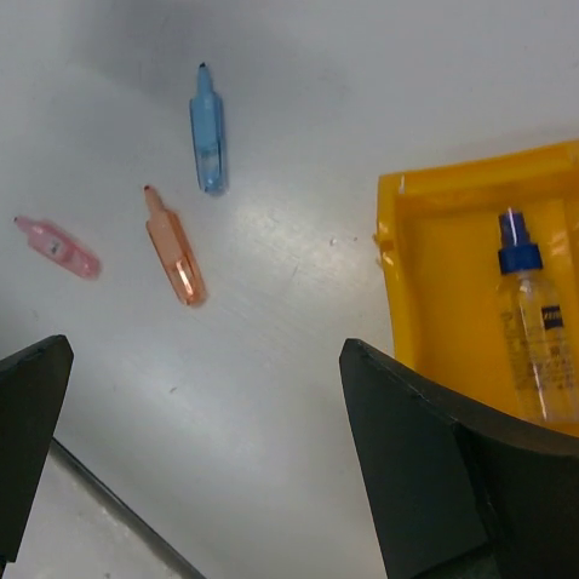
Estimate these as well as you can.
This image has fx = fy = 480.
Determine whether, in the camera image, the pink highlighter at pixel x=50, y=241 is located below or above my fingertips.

In the camera image, the pink highlighter at pixel x=50, y=241 is above the fingertips.

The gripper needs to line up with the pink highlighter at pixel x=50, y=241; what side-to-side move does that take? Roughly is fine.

16 cm left or so.

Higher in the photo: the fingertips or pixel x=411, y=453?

The fingertips are higher in the photo.

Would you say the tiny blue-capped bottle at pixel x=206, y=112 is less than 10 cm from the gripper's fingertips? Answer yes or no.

No

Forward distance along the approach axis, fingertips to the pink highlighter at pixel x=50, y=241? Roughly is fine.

It's 24 cm.

